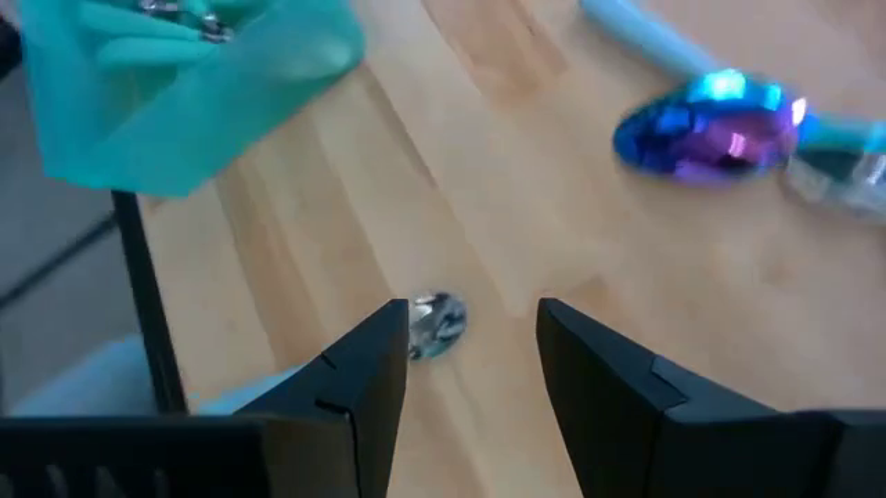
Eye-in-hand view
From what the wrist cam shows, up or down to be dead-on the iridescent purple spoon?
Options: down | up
up
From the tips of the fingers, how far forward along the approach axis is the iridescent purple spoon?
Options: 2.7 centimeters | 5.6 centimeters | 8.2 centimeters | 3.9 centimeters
8.2 centimeters
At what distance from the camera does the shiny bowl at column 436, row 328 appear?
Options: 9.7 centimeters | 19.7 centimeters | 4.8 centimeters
19.7 centimeters
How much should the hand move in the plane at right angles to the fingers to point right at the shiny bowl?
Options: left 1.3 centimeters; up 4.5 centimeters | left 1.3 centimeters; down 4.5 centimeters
left 1.3 centimeters; down 4.5 centimeters
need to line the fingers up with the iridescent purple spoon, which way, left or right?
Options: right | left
right
